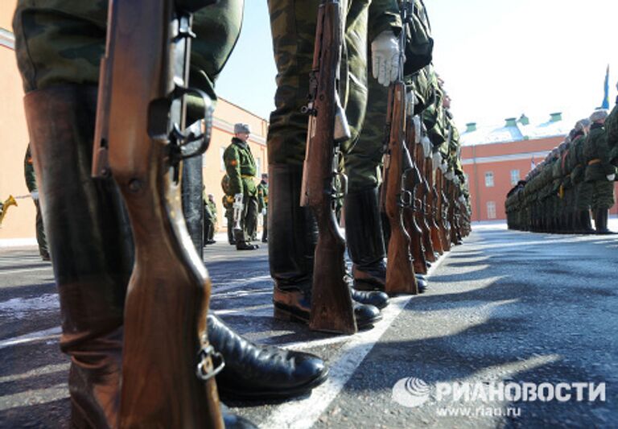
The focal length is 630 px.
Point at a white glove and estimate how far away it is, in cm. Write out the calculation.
Location: (385, 57)
Endpoints: (385, 30), (385, 85)
Apparent size = 85 − 30 = 55 px
Real size ≈ 20.8 cm
Depth = focal length × real size / apparent size = 630 × 20.8 / 55 = 238.3 cm
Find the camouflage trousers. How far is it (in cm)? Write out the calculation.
Location: (368, 142)
Endpoints: (358, 191), (381, 84)
Apparent size = √((381 − 358)² + (191 − 84)²) = 109 px
Real size ≈ 41.8 cm
Depth = focal length × real size / apparent size = 630 × 41.8 / 109 = 241.6 cm
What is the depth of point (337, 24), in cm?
166.7
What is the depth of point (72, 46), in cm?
119.9
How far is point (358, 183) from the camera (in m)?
2.32
